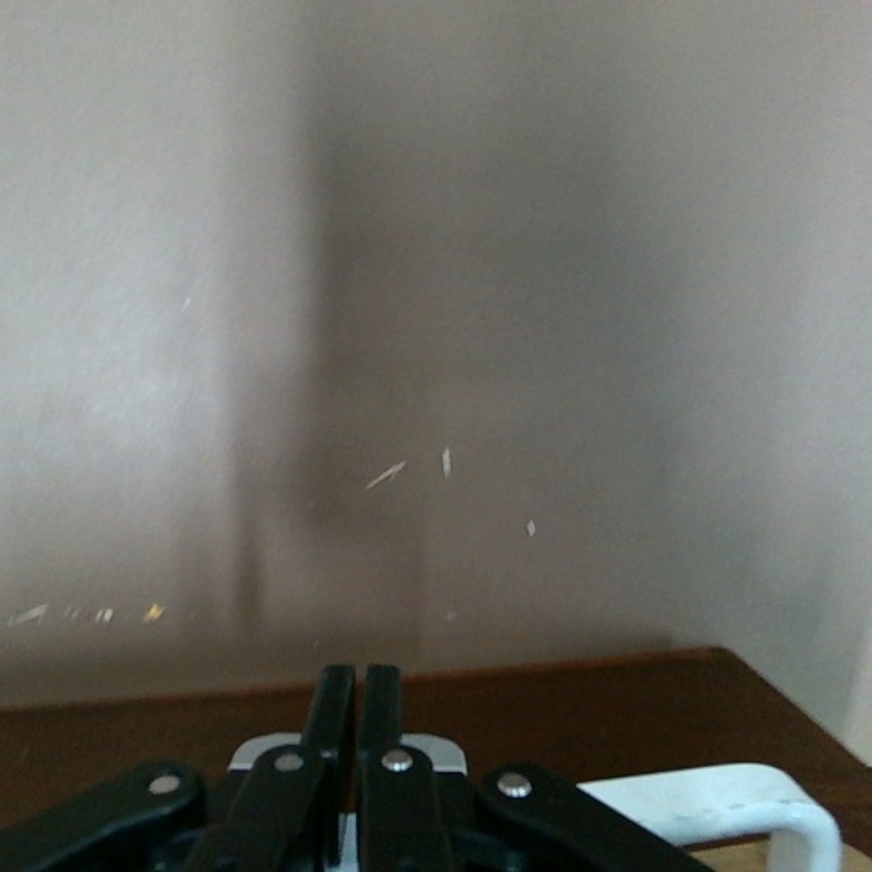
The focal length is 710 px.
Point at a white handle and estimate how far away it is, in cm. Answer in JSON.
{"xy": [722, 803], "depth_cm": 17.1}
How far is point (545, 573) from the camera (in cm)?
29.9
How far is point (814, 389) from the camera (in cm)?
30.0
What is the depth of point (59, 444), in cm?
25.0
